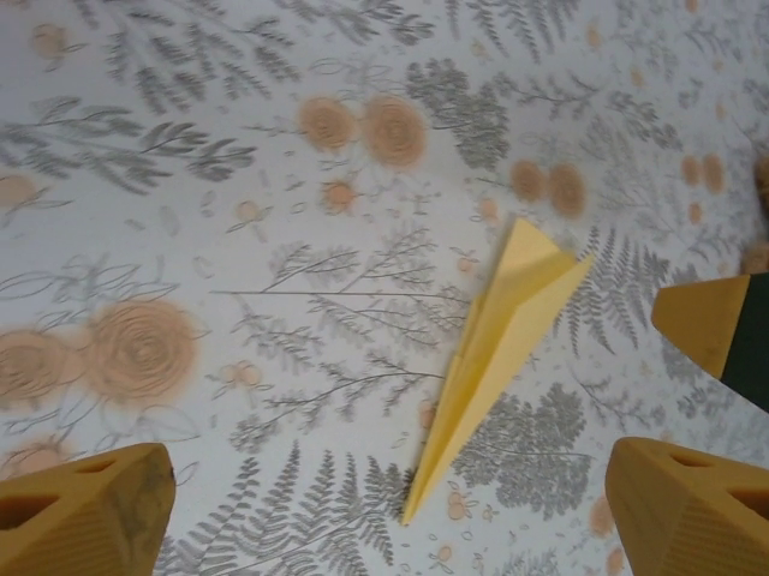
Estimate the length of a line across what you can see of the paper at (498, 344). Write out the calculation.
Real span ≈ 19.8 cm
Endpoints: (402, 521), (553, 244)
Apparent span = sqrt((553 - 402)^2 + (521 - 244)^2) = 315 px
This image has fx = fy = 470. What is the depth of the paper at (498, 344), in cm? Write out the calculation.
Distance = focal length * real span / apparent span = 470 * 19.8 / 315 = 29.5 cm
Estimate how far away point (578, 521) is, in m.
0.330
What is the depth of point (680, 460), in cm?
8.0
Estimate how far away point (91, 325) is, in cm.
19.1
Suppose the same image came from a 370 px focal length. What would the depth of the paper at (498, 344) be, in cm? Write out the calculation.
Distance = focal length * real span / apparent span = 370 * 19.8 / 315 = 23.3 cm
